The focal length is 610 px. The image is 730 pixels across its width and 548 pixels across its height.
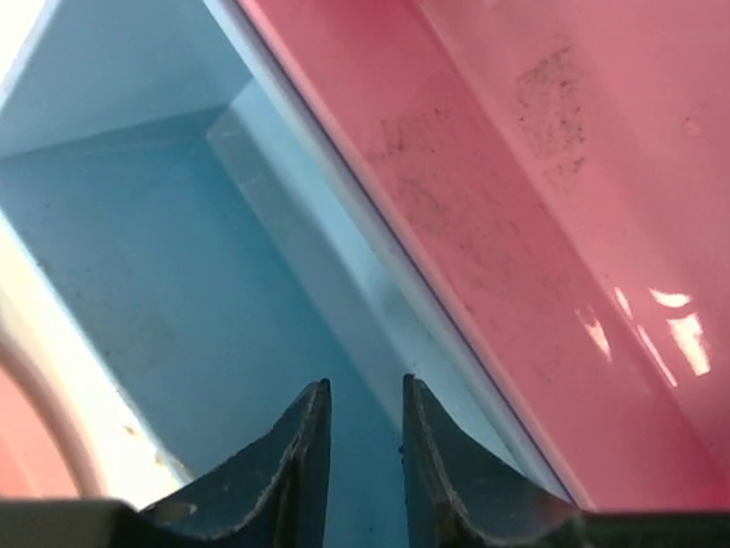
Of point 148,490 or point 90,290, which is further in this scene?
point 148,490

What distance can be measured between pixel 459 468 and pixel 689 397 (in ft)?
0.316

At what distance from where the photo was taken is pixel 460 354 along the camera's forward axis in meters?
0.109

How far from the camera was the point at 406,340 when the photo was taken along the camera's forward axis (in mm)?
187

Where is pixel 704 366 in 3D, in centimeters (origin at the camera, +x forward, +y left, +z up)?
(15.0, -8.6, -2.3)

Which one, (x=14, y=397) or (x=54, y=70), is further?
(x=14, y=397)

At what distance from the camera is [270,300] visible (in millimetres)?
182

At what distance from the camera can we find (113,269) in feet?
0.492

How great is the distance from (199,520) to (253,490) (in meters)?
0.014

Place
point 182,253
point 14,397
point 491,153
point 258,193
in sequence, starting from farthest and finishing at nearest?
point 14,397
point 258,193
point 182,253
point 491,153

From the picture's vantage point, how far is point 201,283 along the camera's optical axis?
0.167 meters

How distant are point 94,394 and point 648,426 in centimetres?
20.2

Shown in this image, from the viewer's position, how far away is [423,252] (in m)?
0.109

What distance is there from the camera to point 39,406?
25.7cm

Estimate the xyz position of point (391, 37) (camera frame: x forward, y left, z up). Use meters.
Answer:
(0.136, -0.006, 0.052)

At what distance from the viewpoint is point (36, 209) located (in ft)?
0.465

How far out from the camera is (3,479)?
0.757ft

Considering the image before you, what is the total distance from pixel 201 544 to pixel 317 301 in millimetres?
153

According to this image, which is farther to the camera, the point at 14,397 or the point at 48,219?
the point at 14,397

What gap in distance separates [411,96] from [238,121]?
7.6cm

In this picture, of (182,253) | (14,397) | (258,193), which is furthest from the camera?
(14,397)

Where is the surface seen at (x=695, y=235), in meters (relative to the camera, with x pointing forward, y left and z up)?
(0.142, -0.078, 0.009)

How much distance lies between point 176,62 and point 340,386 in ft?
0.328
